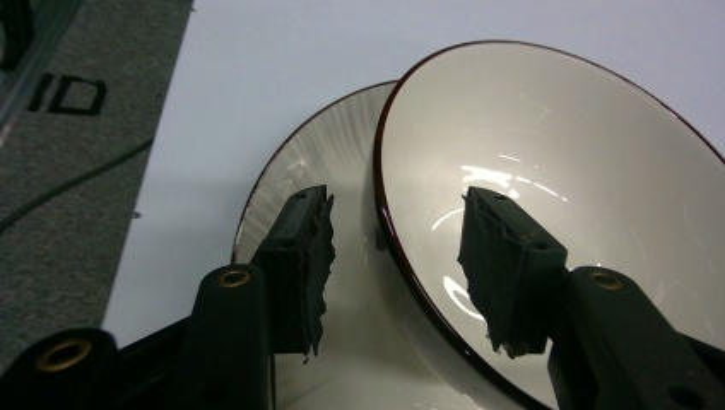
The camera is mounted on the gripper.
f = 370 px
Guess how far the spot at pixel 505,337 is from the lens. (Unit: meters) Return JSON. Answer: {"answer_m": 0.08}
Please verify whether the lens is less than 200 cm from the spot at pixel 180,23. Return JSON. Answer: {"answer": true}
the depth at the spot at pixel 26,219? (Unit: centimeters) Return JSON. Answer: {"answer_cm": 74}
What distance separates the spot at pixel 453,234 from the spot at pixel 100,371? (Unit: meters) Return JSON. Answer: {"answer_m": 0.13}
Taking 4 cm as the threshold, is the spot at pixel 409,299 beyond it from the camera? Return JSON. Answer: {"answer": true}
